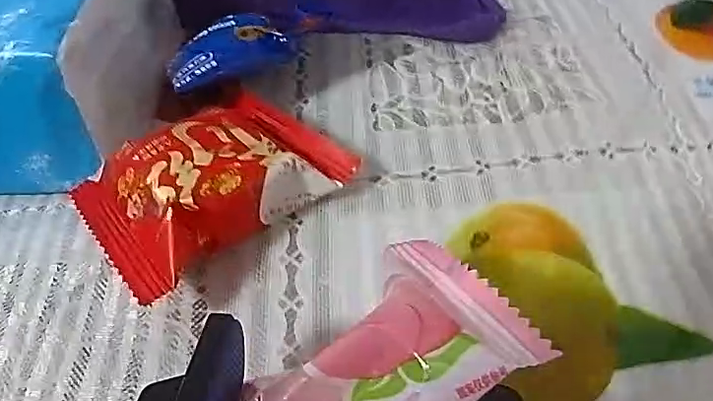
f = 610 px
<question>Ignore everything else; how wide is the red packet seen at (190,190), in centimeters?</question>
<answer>3.8 cm</answer>
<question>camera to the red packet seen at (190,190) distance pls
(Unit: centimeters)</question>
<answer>14.9 cm</answer>
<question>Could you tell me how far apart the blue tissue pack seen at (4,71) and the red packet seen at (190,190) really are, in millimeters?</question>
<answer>69 mm</answer>
